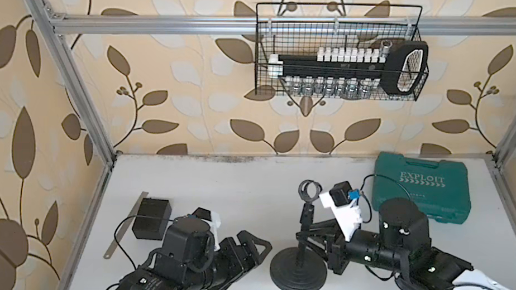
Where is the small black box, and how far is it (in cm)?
(151, 211), 106.1 cm
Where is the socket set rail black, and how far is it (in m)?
(330, 71), 0.860 m
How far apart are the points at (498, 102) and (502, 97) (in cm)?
1.5
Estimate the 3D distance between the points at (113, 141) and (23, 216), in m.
0.427
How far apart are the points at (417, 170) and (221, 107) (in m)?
0.566
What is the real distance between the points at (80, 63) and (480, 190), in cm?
111.9
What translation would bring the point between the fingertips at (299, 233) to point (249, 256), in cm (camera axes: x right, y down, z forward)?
-8.6, 3.3, -6.0
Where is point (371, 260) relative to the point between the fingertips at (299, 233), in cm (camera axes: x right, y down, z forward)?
11.3, 3.6, -8.6
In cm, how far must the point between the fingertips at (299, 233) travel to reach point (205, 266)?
19.8
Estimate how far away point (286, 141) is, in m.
1.225
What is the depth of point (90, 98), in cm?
111.3
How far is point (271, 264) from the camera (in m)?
0.802
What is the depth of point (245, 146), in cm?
124.0
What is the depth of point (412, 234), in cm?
58.1
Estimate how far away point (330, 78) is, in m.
0.870
